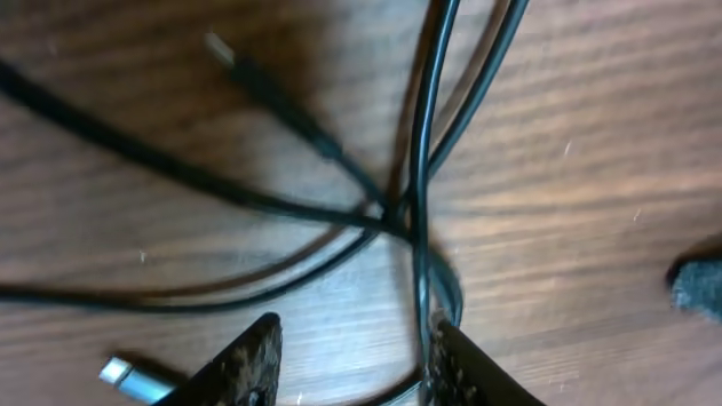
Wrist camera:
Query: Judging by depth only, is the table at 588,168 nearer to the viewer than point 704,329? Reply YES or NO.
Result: YES.
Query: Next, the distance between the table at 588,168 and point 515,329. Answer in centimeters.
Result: Roughly 7.4 centimeters.
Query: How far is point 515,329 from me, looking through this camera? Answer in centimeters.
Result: Roughly 15.6 centimeters.
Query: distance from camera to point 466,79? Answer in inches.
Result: Roughly 4.0 inches.
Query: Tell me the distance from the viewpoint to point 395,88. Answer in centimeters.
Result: Roughly 10.0 centimeters.
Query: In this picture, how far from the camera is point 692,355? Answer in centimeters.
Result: Roughly 18.9 centimeters.
